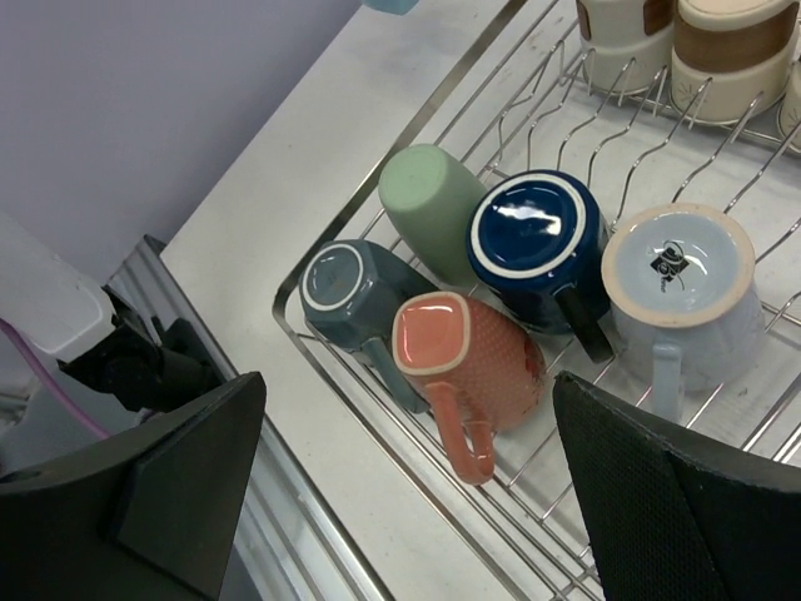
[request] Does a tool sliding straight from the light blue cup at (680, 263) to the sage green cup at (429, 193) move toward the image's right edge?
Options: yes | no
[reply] no
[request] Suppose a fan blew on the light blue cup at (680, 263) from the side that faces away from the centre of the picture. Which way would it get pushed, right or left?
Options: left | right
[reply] left
